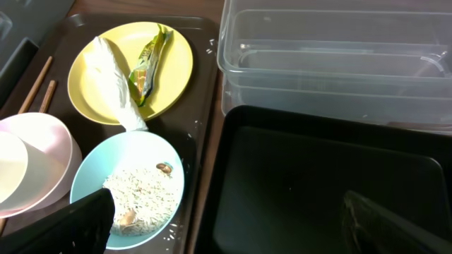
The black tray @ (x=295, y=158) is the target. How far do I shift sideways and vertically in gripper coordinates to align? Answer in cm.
right 8.7 centimeters; down 8.3 centimeters

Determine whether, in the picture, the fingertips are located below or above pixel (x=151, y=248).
above

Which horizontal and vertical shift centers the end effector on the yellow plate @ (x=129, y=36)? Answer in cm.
left 15.7 centimeters; up 5.0 centimeters

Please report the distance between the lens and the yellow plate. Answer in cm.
around 37.4 centimeters

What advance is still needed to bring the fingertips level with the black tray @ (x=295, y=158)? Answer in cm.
around 16.9 centimeters

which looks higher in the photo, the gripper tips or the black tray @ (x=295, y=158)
the black tray @ (x=295, y=158)

